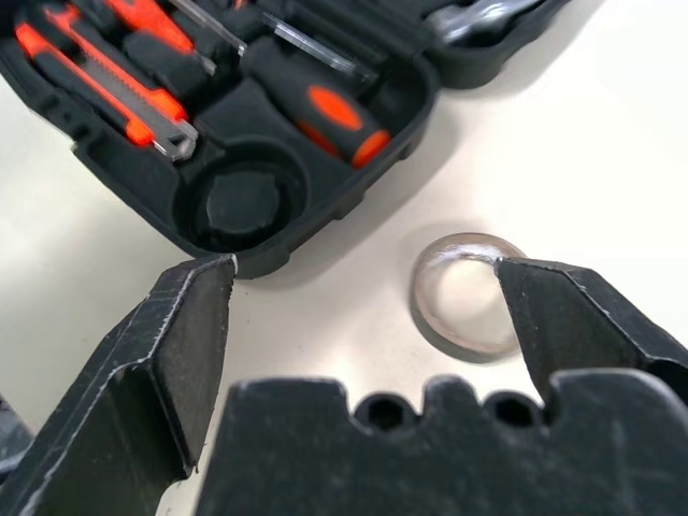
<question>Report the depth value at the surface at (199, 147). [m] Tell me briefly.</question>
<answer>Relative to the camera, the surface at (199, 147) sits at a depth of 0.196 meters.</answer>
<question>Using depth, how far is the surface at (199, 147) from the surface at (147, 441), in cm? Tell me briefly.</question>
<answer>From the surface at (199, 147) to the surface at (147, 441) it is 15.9 centimeters.</answer>
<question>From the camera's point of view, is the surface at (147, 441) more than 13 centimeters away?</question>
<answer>nope</answer>
